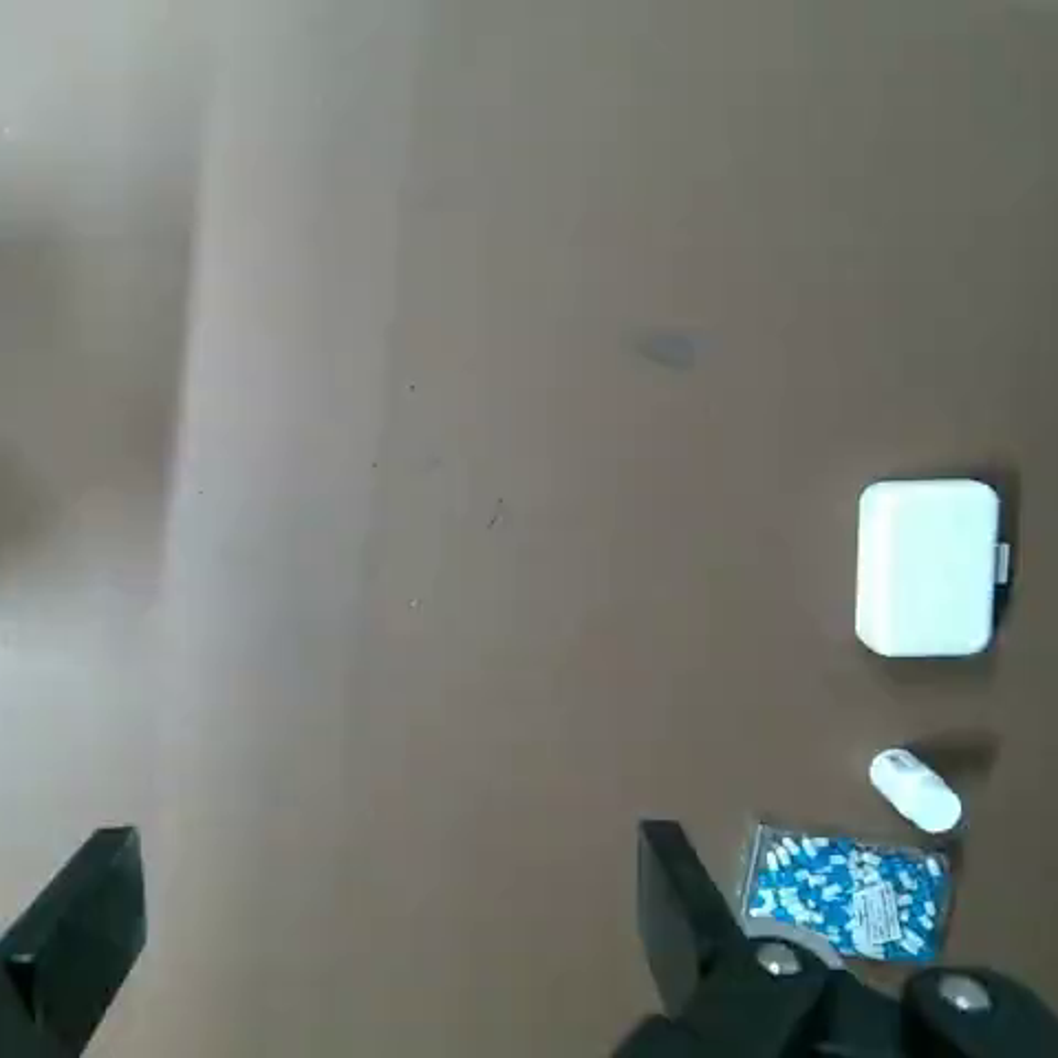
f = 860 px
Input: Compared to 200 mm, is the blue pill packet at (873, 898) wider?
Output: No.
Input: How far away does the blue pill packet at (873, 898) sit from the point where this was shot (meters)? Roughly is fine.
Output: 0.57 m.
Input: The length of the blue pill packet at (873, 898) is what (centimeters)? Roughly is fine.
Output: 14 cm.
